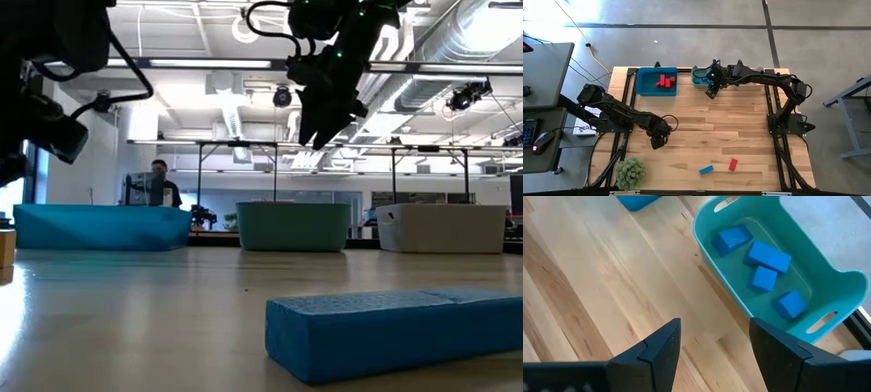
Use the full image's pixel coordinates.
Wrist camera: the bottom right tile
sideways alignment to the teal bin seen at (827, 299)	right by 171 mm
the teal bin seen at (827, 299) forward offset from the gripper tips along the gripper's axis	136 mm
